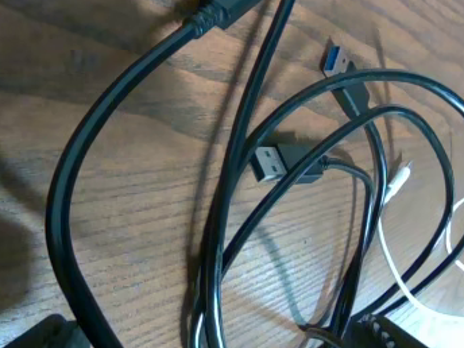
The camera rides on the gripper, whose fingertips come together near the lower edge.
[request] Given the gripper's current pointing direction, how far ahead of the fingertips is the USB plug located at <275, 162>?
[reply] ~7.9 centimeters
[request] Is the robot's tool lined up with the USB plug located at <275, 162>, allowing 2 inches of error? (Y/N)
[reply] Y
